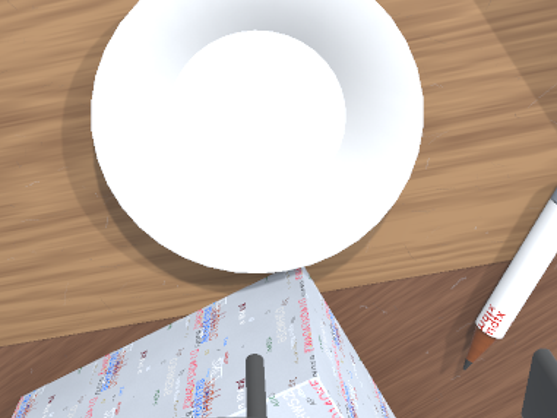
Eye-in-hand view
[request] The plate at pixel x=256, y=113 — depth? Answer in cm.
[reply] 29.7
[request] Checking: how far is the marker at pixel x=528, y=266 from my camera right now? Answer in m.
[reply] 0.324
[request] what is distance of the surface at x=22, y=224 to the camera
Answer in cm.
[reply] 31.9
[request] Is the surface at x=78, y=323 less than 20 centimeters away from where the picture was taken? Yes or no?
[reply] No.
